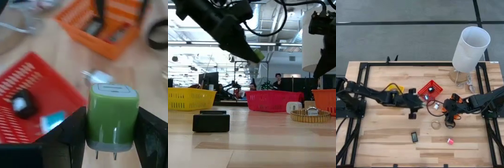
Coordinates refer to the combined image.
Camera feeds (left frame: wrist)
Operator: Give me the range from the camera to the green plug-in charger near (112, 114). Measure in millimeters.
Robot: About 83 millimeters
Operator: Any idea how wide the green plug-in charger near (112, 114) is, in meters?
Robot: About 0.027 meters
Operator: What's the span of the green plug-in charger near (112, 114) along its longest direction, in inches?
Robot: About 1.6 inches
